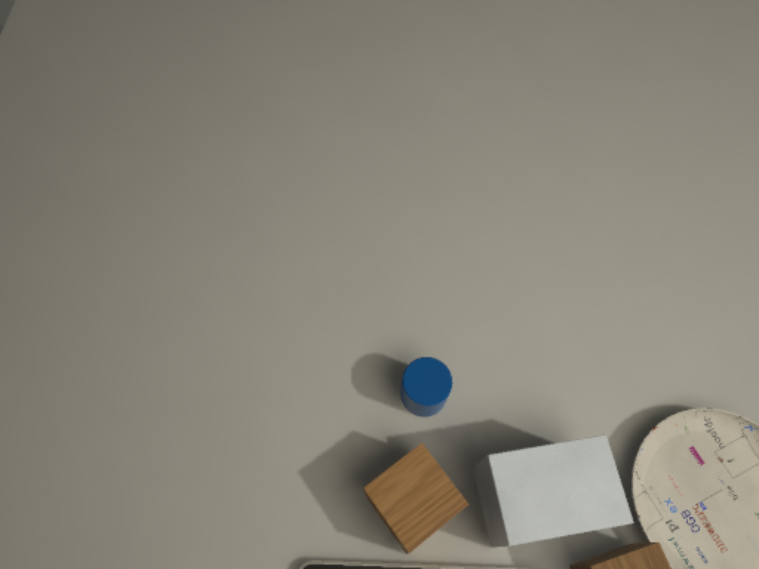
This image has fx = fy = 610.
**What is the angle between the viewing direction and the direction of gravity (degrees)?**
24°

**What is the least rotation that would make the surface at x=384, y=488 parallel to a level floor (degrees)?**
0°

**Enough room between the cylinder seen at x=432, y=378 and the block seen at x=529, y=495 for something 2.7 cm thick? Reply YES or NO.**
YES

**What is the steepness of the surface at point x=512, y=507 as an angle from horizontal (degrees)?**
0°

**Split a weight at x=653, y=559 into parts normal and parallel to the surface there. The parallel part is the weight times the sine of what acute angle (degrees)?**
0°

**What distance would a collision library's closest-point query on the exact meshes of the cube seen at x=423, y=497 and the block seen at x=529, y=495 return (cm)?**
1.4 cm

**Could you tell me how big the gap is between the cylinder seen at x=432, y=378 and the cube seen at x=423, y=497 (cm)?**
2.5 cm

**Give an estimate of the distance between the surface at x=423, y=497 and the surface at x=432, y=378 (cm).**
7.4 cm

